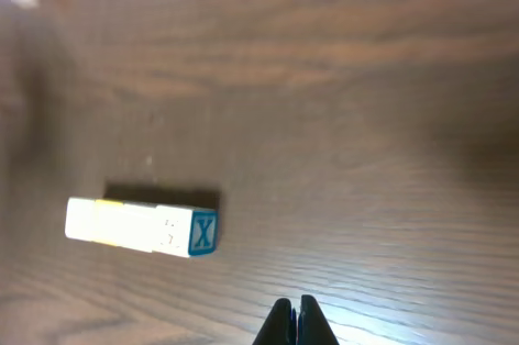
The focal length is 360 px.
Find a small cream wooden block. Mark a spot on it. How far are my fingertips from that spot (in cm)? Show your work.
Where the fingertips would meet: pixel (288, 327), depth ≈ 9.5 cm
Small cream wooden block: pixel (172, 230), depth ≈ 23.4 cm
Ahead = object depth − fingertip depth = 23.4 − 9.5 = 13.9 cm
Right of the fingertips ≈ -7.7 cm
Down from the fingertips ≈ -1.3 cm
Distance = √(ahead² + right² + down²) = √(13.9² + (-7.7)² + (-1.3)²) = 15.9 cm
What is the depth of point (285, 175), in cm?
23.6
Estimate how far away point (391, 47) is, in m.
0.213
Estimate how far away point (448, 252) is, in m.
0.194
